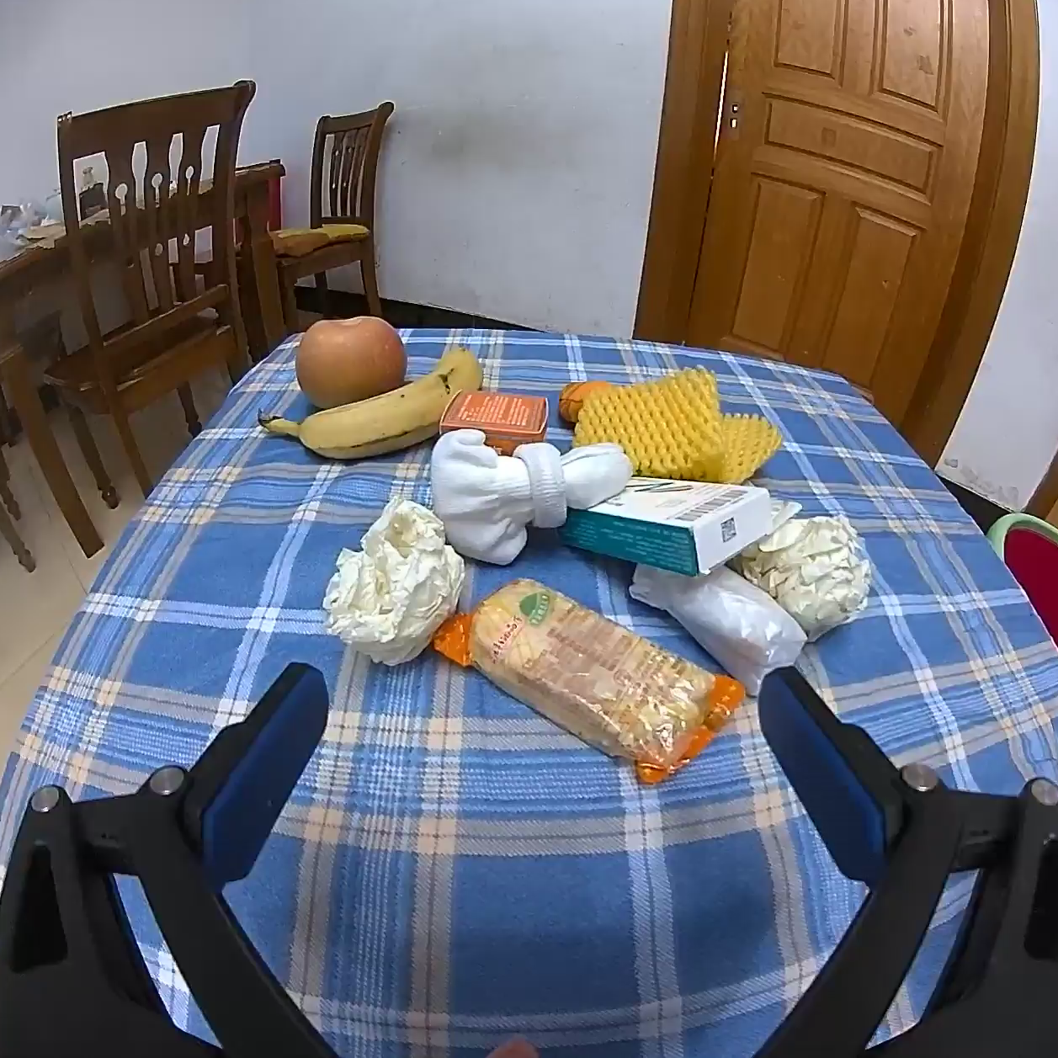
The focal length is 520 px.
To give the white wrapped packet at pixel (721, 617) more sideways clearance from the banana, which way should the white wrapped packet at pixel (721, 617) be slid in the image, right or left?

right

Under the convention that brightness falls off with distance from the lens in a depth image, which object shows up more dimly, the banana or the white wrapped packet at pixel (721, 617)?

the banana

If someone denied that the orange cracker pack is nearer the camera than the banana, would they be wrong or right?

wrong

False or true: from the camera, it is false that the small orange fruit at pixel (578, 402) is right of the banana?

false

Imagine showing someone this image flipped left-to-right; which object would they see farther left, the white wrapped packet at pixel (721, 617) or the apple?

the white wrapped packet

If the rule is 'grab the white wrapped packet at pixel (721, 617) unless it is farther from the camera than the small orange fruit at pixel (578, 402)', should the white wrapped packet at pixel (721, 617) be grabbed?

yes

